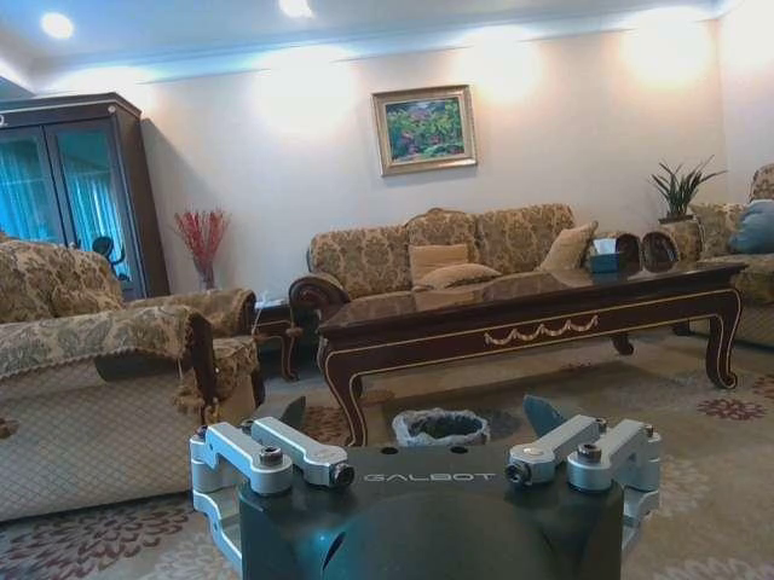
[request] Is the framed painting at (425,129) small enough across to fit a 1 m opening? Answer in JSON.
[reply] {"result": true}
